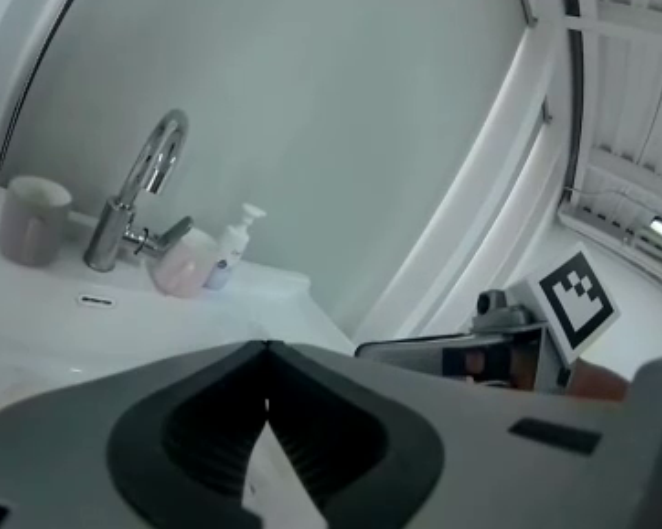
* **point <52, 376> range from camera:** 25.4 centimeters.
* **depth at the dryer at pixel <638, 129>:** Dryer not visible.
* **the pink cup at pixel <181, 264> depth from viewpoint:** 36.3 centimeters.
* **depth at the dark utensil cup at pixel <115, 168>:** Dark utensil cup not found.
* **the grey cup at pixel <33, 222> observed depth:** 18.9 centimeters.
